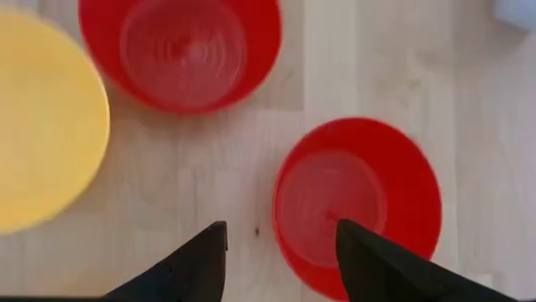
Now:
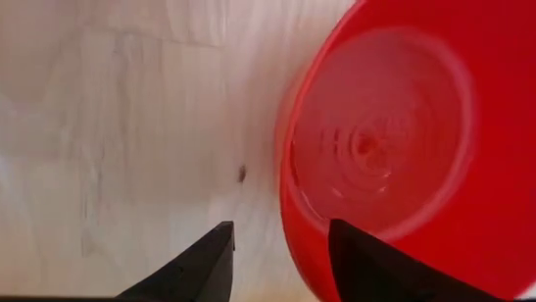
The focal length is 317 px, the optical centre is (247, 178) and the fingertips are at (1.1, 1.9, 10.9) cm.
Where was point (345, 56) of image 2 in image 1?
[304, 167]
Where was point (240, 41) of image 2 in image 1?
[249, 165]
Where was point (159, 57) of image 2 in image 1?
[212, 176]
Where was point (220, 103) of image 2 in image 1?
[242, 196]
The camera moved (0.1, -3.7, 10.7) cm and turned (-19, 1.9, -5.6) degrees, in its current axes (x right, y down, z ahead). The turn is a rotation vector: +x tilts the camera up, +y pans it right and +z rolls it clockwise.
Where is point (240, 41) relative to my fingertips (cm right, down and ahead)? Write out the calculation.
Match in image 1: (249, 165)
Lens distortion: small
With the camera's turn undone = (249, 165) rotated by (19, -1.9, 5.6) degrees = (245, 54)
Shift in y = 54 − 41 = 13 px
Pixels from centre = 54 − 178 = -124 px
Depth = (focal length × move down − pixels from centre × move ahead) / shift = (317 × (-3.7) − (-124) × 10.7) / 13 = (-1172.9 − (-1326.8)) / 13 = 153.9 / 13 = 11.8 cm
Right of the camera = (x − centre x) × depth / focal length = (240 − 247) × 11.8 / 317 = -0.3 cm
Down from the camera = (y − centre y) × depth / focal length = (41 − 178) × 11.8 / 317 = -5.1 cm
From the fingertips = (right, down, depth) − fingertips = (-0.3, -5.1, 11.8) − (1.1, 1.9, 10.9) = (-1.4, -7.0, 0.9) cm
Between the fingers? no
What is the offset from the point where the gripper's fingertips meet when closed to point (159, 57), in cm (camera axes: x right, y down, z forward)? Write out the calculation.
Match in image 1: (212, 176)
Lens distortion: small
With the camera's turn undone = (212, 176) rotated by (19, -1.9, 5.6) degrees = (205, 62)
Shift in x = 205 − 159 = 46 px
Pixels from centre = 205 − 247 = -42 px
Depth = (focal length × move right − pixels from centre × move ahead) / shift = (317 × 0.1 − (-42) × 10.7) / 46 = (31.7 − (-449.4)) / 46 = 481.1 / 46 = 10.5 cm
Right of the camera = (x − centre x) × depth / focal length = (159 − 247) × 10.5 / 317 = -2.9 cm
Down from the camera = (y − centre y) × depth / focal length = (57 − 178) × 10.5 / 317 = -4.0 cm
From the fingertips = (right, down, depth) − fingertips = (-2.9, -4.0, 10.5) − (1.1, 1.9, 10.9) = (-4.0, -5.9, -0.4) cm
Between the fingers? no
